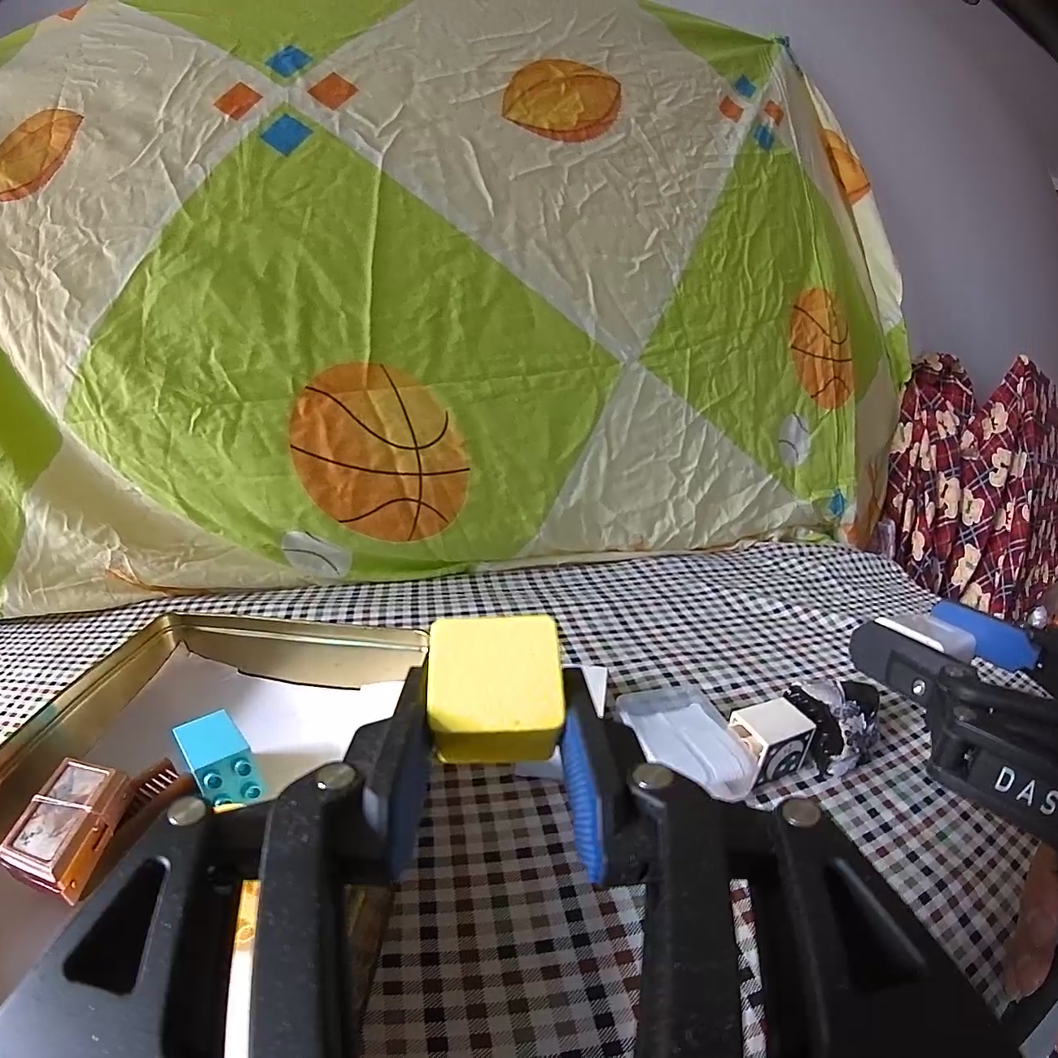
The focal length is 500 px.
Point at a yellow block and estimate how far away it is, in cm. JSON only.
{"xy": [495, 688], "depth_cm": 10.4}
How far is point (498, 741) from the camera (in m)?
0.101
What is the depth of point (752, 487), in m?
0.524
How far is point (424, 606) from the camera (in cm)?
42.5
